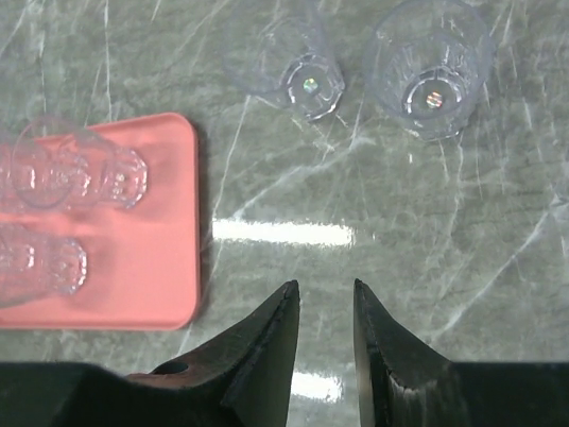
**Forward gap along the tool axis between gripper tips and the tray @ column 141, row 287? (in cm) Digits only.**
16

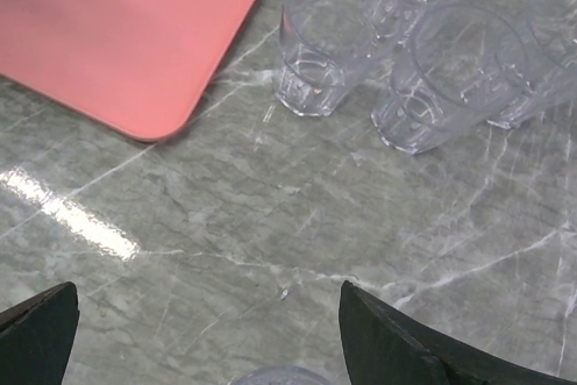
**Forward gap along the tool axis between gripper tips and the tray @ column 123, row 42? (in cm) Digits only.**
29

